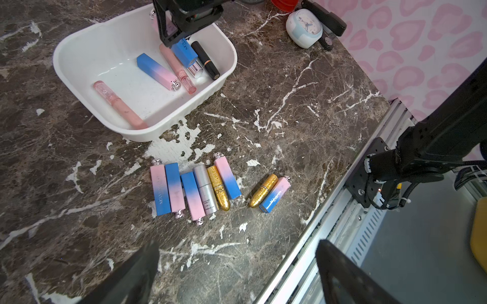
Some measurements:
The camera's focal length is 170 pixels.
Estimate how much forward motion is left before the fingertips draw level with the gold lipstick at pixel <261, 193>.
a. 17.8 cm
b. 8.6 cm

a

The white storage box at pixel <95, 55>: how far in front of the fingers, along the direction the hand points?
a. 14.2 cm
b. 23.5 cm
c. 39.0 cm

b

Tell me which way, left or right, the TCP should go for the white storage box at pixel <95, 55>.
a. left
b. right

a

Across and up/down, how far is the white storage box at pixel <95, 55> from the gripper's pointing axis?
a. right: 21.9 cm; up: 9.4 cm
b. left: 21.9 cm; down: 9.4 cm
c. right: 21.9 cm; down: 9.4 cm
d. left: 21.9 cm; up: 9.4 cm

d

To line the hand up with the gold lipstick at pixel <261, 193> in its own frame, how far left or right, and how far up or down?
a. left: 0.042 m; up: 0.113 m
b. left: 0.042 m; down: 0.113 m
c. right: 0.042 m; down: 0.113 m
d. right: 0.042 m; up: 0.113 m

c

